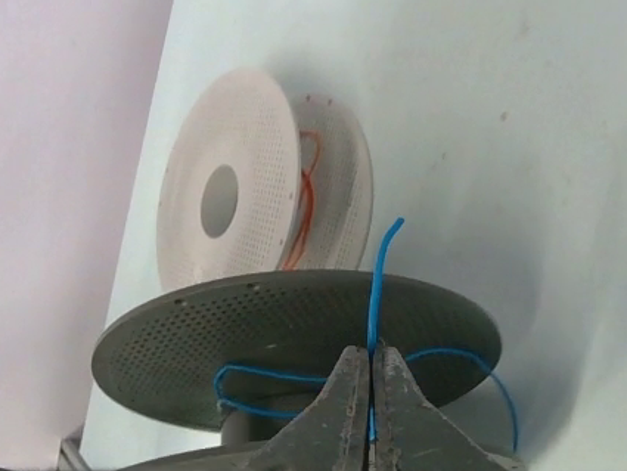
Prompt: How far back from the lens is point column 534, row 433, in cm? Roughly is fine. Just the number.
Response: 32

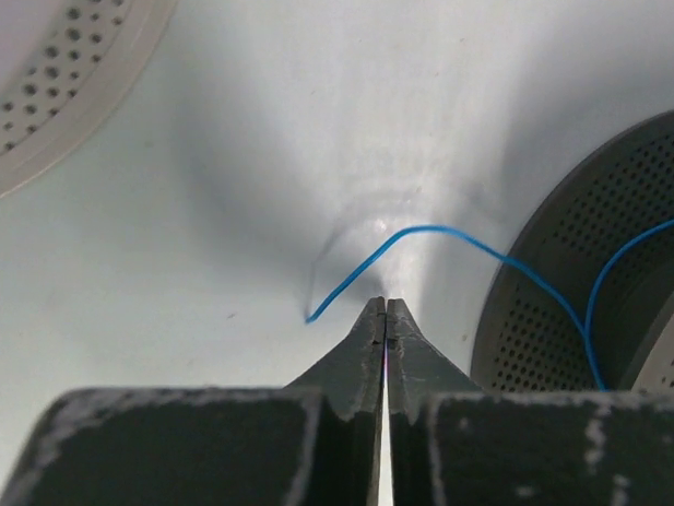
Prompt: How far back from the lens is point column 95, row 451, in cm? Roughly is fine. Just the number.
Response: 3

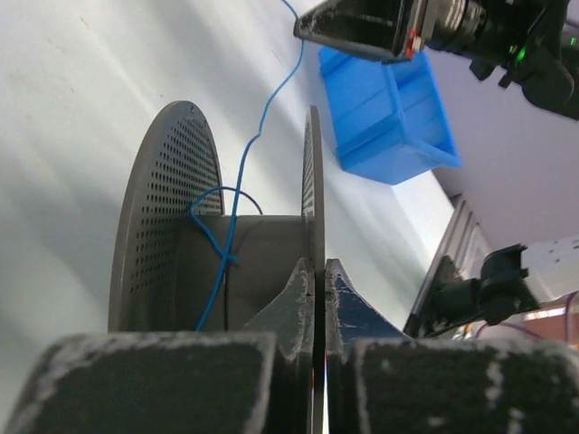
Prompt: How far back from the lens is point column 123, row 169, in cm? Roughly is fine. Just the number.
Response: 33

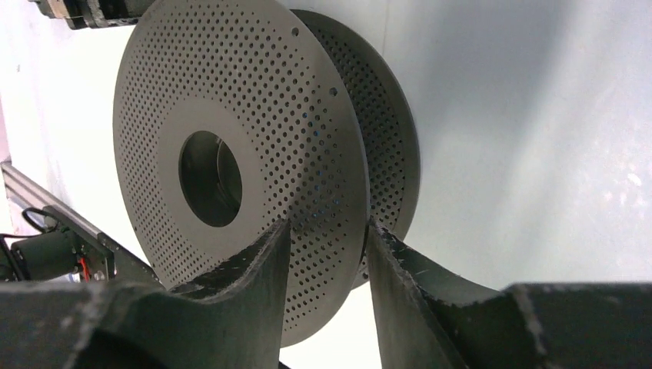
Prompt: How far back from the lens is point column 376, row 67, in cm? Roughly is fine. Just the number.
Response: 18

